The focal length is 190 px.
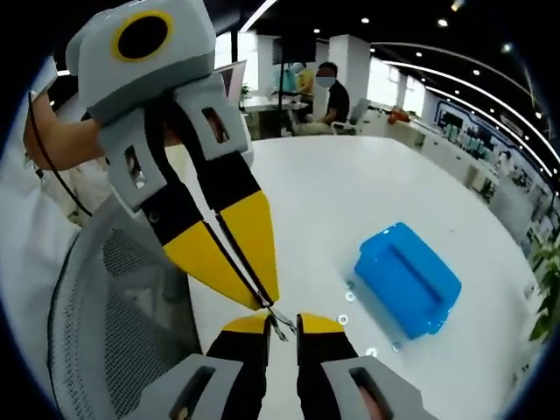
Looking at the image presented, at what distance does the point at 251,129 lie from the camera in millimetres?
2647

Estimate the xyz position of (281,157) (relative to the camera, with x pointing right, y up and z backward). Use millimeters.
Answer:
(-4, 209, -568)

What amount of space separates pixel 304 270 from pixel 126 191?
250 millimetres

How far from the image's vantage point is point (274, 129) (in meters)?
2.393

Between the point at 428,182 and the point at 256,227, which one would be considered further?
the point at 428,182

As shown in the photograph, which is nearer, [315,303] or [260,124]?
[315,303]

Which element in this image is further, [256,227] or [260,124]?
[260,124]

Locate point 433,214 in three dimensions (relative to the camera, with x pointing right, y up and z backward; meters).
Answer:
(0.416, 0.023, -0.385)

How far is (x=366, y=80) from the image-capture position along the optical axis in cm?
296.7

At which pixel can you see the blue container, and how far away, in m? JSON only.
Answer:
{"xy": [407, 278], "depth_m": 0.250}

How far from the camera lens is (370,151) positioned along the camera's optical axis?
68.0 cm

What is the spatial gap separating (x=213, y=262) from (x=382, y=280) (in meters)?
0.225

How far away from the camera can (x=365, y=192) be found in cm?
43.5

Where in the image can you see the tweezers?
(283, 318)

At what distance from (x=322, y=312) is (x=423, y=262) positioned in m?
0.197

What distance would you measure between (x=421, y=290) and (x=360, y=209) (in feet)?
0.712

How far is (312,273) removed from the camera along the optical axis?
0.266 meters

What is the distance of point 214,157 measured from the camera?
2.86 inches

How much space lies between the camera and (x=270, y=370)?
0.537ft

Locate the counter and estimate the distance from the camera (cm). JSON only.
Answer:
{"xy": [332, 201], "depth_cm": 39.9}
